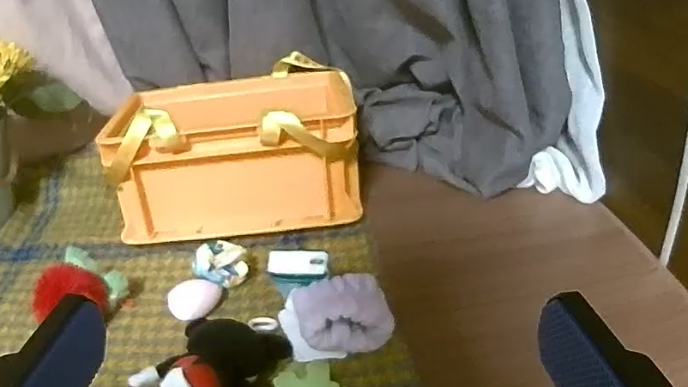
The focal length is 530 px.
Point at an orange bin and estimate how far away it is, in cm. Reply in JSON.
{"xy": [252, 156], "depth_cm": 57.3}
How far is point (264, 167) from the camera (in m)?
0.581
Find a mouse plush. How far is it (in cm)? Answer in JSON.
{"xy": [228, 358], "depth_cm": 36.3}
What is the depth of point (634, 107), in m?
0.515
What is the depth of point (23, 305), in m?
0.495
